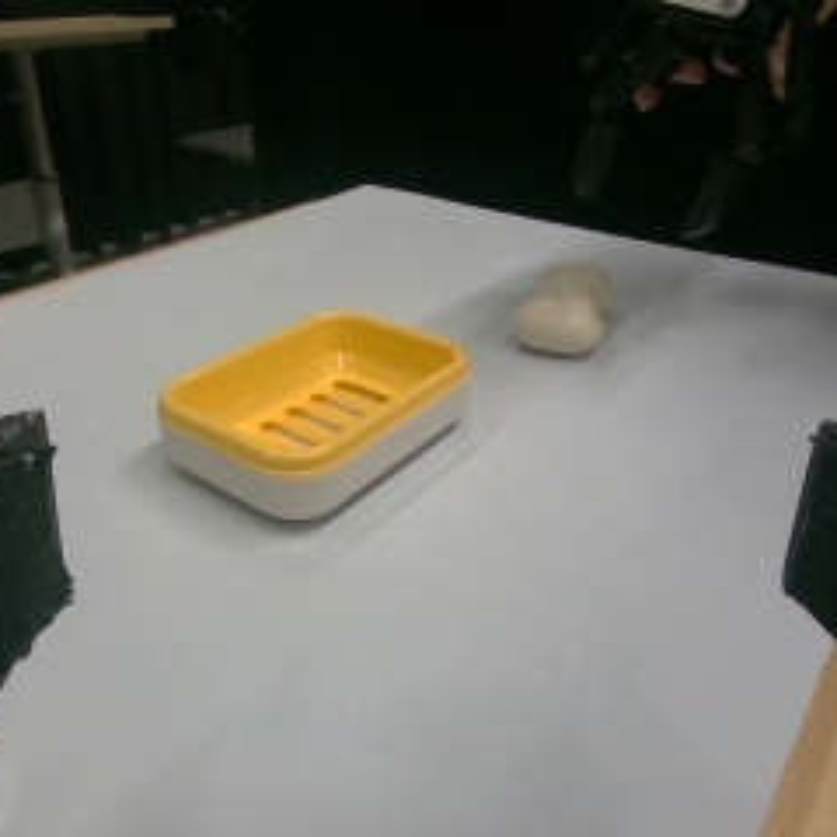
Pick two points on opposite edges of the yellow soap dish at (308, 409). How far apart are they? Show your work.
Physical span ≈ 13.7 cm
Edges: (191, 473), (460, 348)
Span in pixels = sqrt((460 - 191)^2 + (473 - 348)^2) = 297 px
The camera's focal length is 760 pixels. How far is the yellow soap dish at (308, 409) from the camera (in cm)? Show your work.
Depth = focal length * physical span / span in pixels = 760 * 13.7 / 297 = 35.1 cm
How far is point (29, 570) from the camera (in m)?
0.085
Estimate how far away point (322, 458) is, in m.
0.287
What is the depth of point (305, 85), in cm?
95.9
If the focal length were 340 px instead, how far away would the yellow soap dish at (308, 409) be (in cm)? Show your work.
Depth = focal length * physical span / span in pixels = 340 * 13.7 / 297 = 15.7 cm
